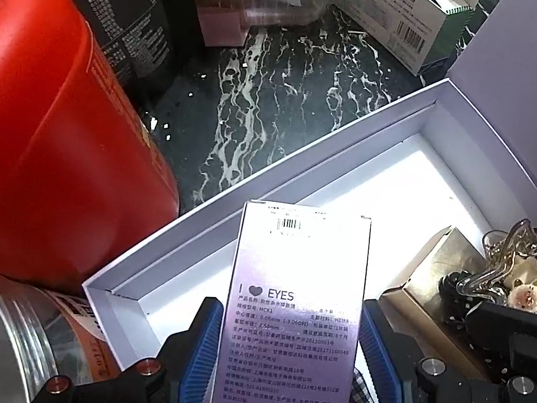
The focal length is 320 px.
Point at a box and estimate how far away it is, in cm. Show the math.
Position in the image: (293, 310)
Opposite edges: (225, 312), (357, 332)
Span in pixels = sqrt((357 - 225)**2 + (332 - 312)**2) = 134 px
Actual span ~ 4.8 cm
Distance from the camera = focal length * actual span / span in pixels = 320 * 4.8 / 134 = 11.5 cm
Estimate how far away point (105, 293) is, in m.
0.131
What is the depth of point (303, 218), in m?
0.120
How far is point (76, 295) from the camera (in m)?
0.122
